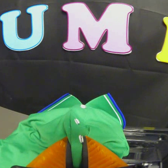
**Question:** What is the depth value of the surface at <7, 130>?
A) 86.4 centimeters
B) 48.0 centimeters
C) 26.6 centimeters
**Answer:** C) 26.6 centimeters

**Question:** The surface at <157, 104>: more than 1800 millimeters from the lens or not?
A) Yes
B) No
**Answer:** B) No

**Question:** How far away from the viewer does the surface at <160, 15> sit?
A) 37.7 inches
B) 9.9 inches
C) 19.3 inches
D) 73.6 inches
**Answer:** C) 19.3 inches

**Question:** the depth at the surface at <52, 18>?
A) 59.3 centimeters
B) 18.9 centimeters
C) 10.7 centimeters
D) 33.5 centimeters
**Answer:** A) 59.3 centimeters

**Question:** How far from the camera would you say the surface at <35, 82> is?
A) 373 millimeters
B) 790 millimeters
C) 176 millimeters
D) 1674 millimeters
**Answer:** B) 790 millimeters

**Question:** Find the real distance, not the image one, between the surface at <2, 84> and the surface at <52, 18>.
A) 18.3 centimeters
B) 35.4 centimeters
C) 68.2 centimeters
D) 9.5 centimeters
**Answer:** C) 68.2 centimeters

